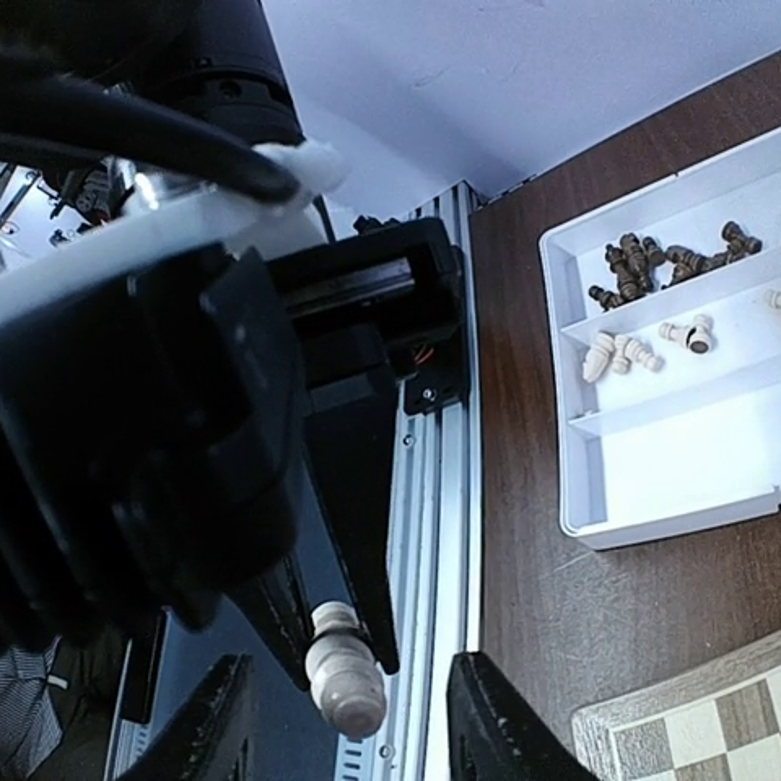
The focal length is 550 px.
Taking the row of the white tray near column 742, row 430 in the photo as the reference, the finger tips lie below it.
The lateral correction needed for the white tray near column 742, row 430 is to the right.
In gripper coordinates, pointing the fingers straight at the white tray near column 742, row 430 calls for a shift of 24.9 centimeters right and 5.3 centimeters down.
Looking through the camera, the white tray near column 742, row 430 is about 28.5 centimeters away.
